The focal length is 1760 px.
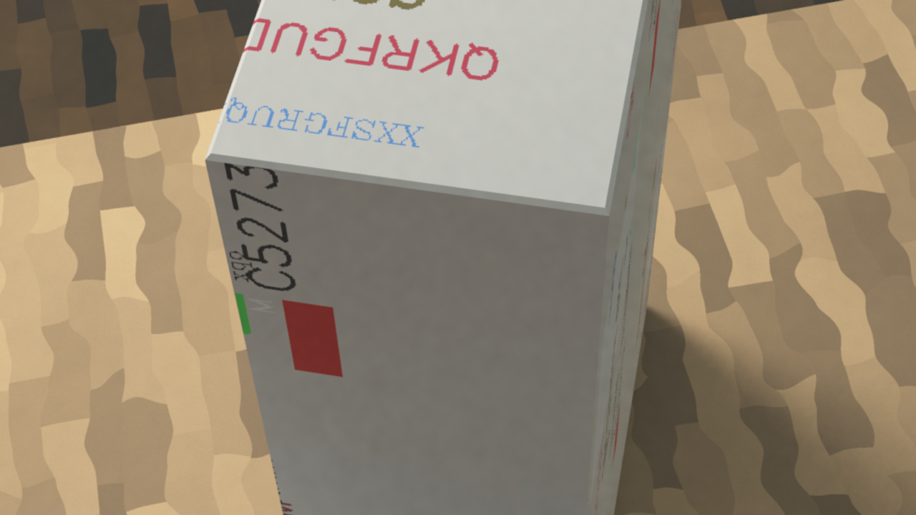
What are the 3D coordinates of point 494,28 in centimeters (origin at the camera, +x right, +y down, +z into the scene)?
(0.6, -3.6, 27.7)

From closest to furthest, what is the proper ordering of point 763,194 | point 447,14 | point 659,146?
point 447,14 → point 659,146 → point 763,194

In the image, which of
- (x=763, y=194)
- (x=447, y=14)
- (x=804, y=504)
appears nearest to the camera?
(x=447, y=14)

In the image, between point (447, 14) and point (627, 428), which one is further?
point (627, 428)

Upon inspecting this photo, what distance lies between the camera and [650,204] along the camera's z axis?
1.518 feet

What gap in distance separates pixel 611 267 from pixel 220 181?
66 mm

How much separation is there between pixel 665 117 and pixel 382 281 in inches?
9.06

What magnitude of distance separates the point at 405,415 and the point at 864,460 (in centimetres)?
29.1

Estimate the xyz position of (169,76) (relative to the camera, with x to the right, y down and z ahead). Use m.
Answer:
(-0.268, -0.167, 1.635)

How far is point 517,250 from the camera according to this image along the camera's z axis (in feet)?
0.876

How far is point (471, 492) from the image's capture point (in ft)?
1.090

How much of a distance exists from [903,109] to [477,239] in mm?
422

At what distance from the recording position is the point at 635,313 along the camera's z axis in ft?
1.559

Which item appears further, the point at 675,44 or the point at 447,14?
the point at 675,44

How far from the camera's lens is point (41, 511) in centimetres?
56.3

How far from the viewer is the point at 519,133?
0.264 metres

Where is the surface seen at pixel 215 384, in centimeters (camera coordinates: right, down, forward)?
(-8.1, 4.2, 58.9)

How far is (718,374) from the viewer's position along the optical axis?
58.7 centimetres

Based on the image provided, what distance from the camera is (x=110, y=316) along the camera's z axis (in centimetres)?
60.6

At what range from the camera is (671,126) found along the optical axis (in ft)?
2.133

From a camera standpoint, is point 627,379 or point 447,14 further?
point 627,379

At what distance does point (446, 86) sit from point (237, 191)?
0.036m

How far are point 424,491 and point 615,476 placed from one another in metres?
0.176
